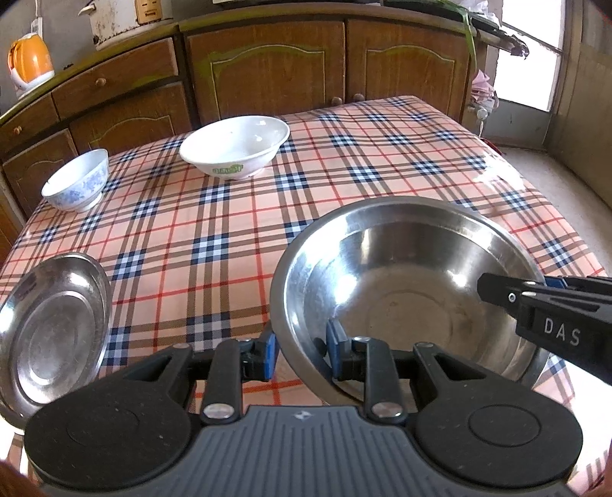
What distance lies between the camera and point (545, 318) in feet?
0.29

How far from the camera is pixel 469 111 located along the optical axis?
70.0 cm

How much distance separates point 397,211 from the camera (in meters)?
0.20

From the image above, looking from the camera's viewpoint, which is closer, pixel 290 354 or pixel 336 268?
pixel 290 354

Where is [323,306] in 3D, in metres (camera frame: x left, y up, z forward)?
(-0.012, -0.028, 0.177)

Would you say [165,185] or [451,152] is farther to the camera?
[451,152]

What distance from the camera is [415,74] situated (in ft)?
1.96

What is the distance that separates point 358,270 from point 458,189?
0.808 ft

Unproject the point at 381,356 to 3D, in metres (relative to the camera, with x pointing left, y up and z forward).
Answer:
(-0.026, -0.032, 0.089)

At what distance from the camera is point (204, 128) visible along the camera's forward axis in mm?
382

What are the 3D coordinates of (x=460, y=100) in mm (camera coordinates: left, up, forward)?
(-465, 477, 656)

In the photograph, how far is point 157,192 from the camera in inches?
14.31

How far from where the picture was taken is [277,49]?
52.8 centimetres

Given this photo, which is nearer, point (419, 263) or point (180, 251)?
point (419, 263)

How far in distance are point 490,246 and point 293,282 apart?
0.14 m

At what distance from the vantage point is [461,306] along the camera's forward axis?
176mm

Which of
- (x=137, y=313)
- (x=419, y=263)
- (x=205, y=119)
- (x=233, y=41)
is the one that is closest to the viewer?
(x=419, y=263)

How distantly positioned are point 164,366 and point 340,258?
0.446 feet

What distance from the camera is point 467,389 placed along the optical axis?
0.203 feet

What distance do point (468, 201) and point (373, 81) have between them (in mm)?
478

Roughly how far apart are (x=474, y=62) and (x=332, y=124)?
1.622 ft

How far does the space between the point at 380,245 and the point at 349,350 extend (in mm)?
109

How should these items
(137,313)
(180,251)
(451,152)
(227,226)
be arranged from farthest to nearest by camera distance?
(451,152)
(227,226)
(180,251)
(137,313)
